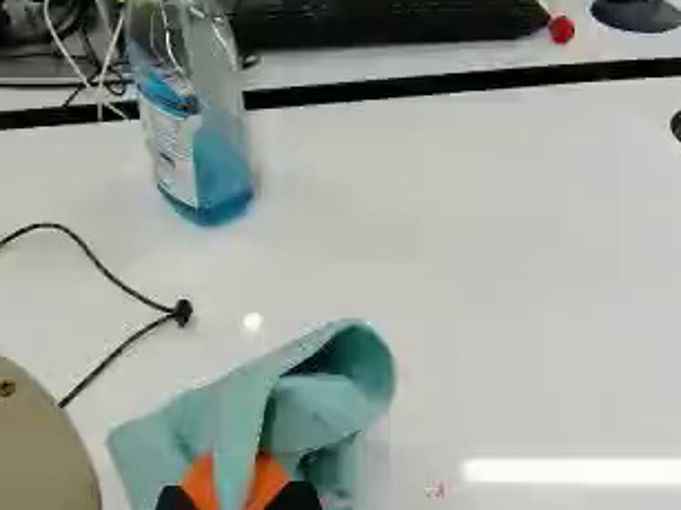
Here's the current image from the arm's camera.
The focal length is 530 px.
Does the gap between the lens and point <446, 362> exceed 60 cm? no
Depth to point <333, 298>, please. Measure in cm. ~38.5 cm
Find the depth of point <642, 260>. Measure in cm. ~42.7 cm
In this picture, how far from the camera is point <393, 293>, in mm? ~391 mm
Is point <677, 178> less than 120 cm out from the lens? yes
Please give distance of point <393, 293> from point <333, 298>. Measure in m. ~0.042 m
